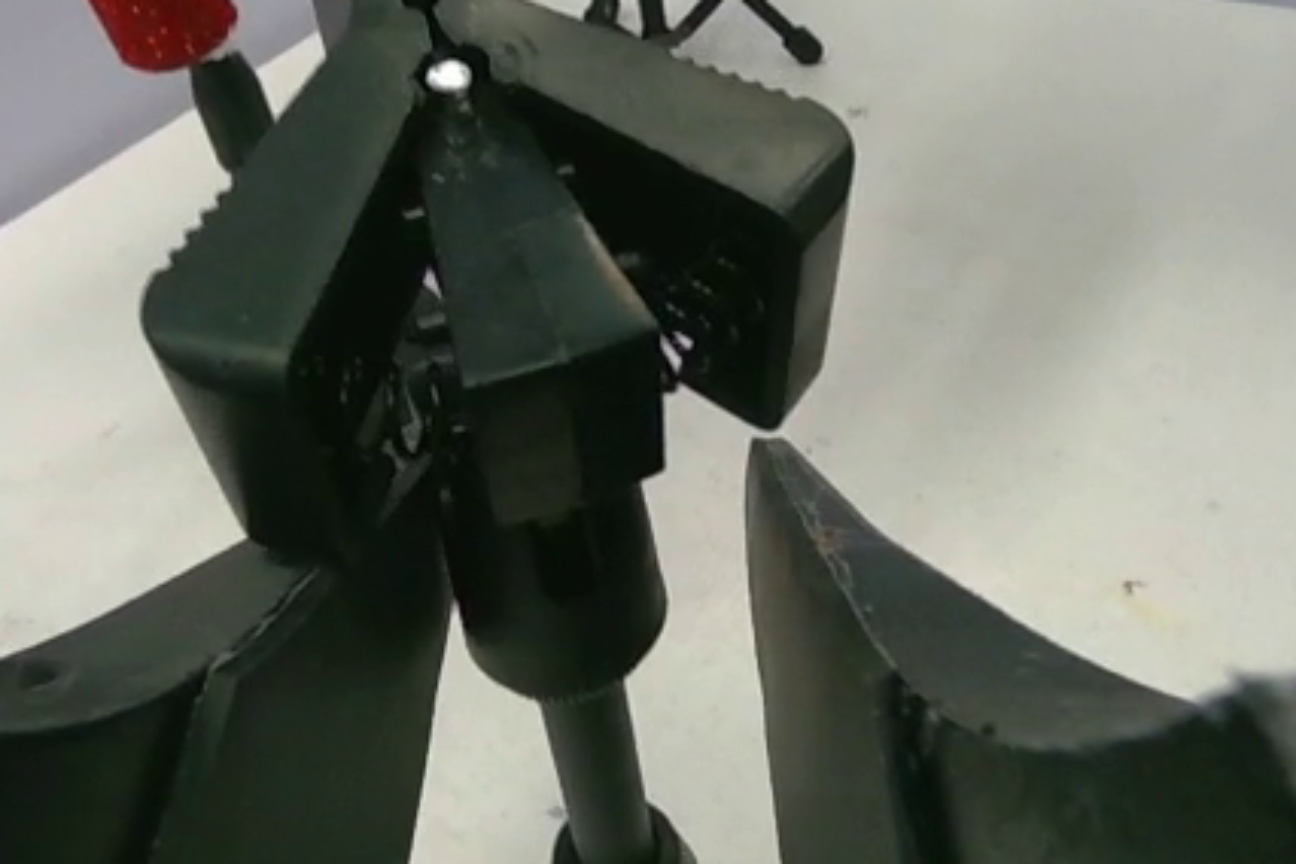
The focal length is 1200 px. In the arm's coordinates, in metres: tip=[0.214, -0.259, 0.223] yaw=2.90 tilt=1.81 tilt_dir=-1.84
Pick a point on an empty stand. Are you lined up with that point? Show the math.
Empty stand: at (494, 263)
Spot straight below the gripper: (598, 458)
Offset right in the picture ≈ 0.001 m
Offset up in the picture ≈ -0.034 m (measured in the arm's xy plane; from this camera angle, the point appears above the landing spot)
Picture right, in the arm's axes = (cos(yaw), sin(yaw)) = (cos(2.90), sin(2.90)) = (-0.971, 0.239)
Picture up, in the arm's axes = (-sin(yaw), cos(yaw)) = (-0.239, -0.971)
Move = offset right · picture right + offset up · picture up = 0.001 · (-0.971, 0.239) + (-0.034) · (-0.239, -0.971) = (0.007, 0.033) m
New position = tip + move = (0.214, -0.259) + (0.007, 0.033) = (0.221, -0.226) m
Length of the move = √(0.007² + 0.033²) = 0.034 m
Lined up (within 0.02 m)? 0.034 ≥ 0.02, so no
